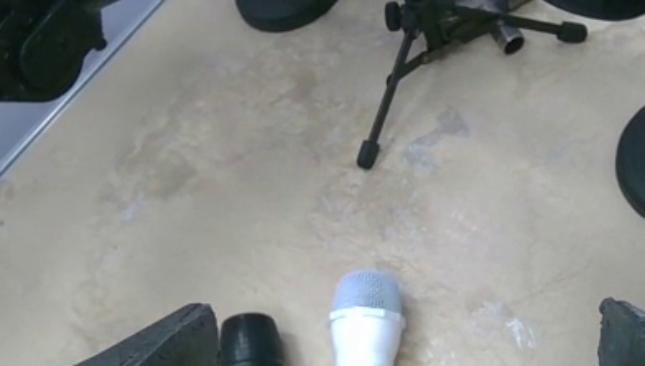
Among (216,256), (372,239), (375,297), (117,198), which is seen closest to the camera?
(375,297)

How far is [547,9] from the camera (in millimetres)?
564

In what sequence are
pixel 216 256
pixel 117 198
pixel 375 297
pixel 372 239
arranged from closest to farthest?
pixel 375 297 → pixel 372 239 → pixel 216 256 → pixel 117 198

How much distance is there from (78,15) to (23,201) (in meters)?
0.270

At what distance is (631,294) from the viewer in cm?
42.4

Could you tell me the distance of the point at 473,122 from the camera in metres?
0.535

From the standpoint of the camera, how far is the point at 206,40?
695mm

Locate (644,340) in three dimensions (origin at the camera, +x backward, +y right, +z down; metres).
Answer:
(-0.114, 0.054, 0.026)

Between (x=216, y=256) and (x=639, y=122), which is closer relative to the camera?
(x=639, y=122)

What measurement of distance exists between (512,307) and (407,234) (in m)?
0.095

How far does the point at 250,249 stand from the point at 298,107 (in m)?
0.130

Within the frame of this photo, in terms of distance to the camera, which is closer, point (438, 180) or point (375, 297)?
point (375, 297)

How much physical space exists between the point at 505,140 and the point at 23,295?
412 millimetres

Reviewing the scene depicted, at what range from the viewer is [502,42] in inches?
21.52

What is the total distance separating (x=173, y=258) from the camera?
1.893ft

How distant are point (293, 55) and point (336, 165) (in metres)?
0.131

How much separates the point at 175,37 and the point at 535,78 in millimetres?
354

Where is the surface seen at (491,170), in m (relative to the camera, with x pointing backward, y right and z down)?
(-0.508, 0.122, -0.009)

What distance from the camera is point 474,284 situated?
468 mm

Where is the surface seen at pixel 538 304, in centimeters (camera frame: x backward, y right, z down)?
(-44.4, 13.9, 7.8)

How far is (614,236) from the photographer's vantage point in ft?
1.467

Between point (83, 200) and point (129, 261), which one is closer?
point (129, 261)

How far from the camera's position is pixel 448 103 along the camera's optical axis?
0.553m
